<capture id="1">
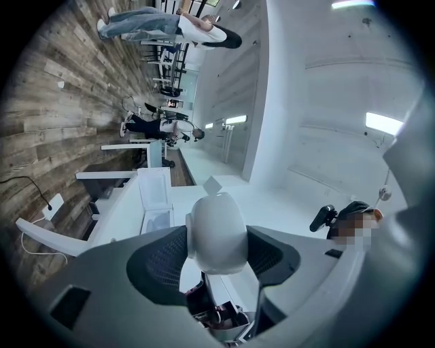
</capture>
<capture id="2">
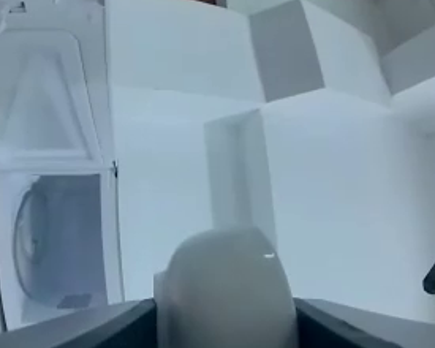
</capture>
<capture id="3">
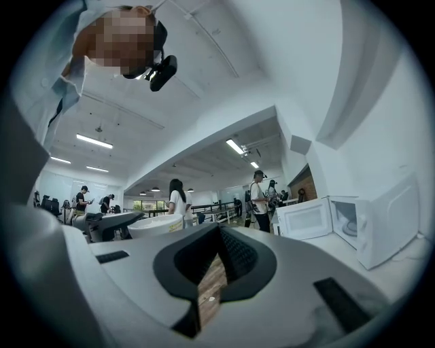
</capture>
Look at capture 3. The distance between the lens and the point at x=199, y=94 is 175.3cm.
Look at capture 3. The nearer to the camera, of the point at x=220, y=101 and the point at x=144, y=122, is the point at x=220, y=101.
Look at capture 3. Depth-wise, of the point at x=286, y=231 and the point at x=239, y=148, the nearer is the point at x=286, y=231.
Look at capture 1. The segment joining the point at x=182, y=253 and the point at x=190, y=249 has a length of 1.2cm.
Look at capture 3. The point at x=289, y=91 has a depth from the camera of 74.0cm.
